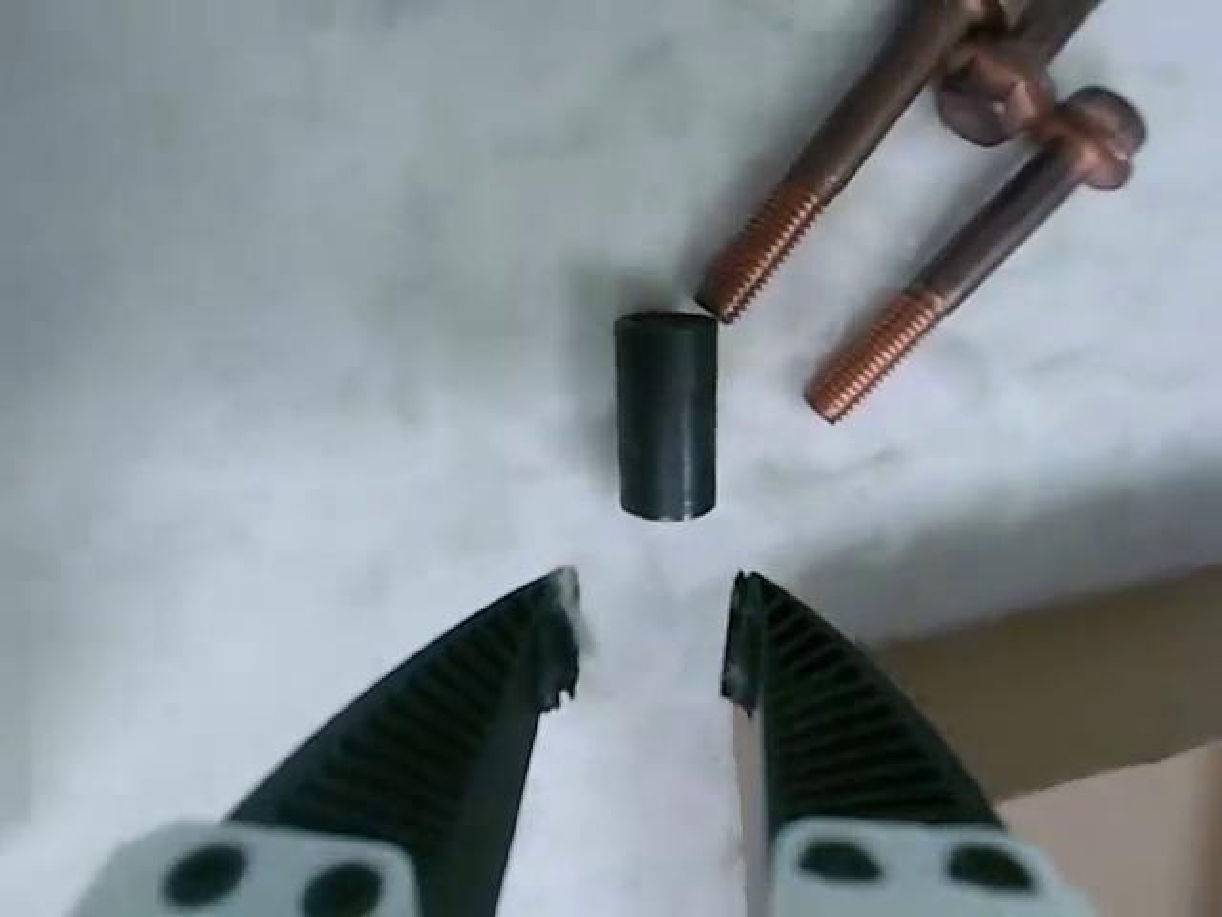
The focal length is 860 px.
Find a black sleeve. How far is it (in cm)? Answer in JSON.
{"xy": [669, 415], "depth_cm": 15.1}
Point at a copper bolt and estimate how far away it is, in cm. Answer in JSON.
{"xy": [850, 163], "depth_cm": 15.6}
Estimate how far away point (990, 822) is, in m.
0.082
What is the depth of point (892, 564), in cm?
19.4
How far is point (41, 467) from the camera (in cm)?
14.4
